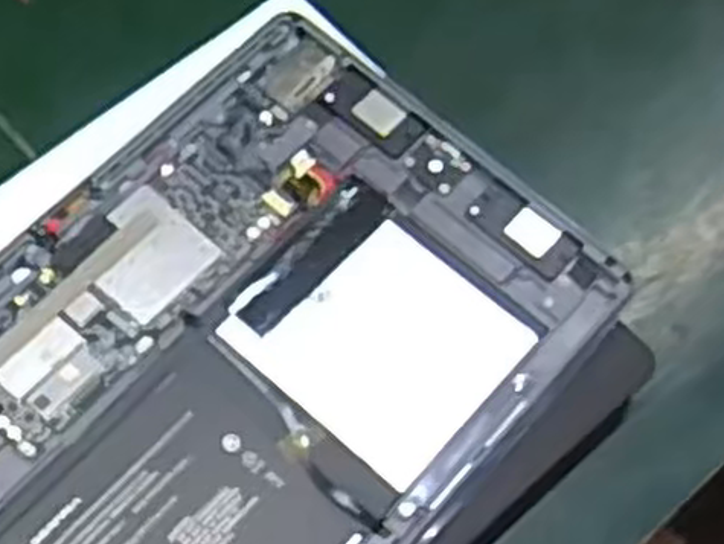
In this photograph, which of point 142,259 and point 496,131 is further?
point 496,131

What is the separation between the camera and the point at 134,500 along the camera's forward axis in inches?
13.35

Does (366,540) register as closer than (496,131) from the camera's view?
Yes

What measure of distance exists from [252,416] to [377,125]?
0.120m

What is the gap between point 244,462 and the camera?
0.346 m

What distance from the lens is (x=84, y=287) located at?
372mm

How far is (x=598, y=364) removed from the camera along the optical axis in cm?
36.5

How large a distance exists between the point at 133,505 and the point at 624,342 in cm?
17.1

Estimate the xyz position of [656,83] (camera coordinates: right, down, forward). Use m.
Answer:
(0.119, -0.076, 0.451)

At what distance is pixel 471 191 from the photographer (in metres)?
0.398

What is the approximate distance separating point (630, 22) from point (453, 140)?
11.1 centimetres

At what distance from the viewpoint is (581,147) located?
1.449 feet

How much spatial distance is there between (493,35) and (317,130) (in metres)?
0.102

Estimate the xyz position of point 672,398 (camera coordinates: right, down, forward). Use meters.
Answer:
(0.113, 0.046, 0.391)

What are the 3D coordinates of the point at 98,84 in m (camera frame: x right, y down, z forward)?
(-0.102, -0.071, 0.439)

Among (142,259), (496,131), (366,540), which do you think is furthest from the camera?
(496,131)

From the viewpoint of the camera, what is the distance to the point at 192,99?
407 mm

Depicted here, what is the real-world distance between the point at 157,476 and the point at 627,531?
0.160 meters

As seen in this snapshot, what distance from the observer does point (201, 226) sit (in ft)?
1.262

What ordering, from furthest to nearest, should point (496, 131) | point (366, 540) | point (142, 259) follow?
point (496, 131) → point (142, 259) → point (366, 540)

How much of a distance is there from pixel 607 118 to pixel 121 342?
0.213m

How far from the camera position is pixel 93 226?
38.2 centimetres

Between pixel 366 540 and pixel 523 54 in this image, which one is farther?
pixel 523 54
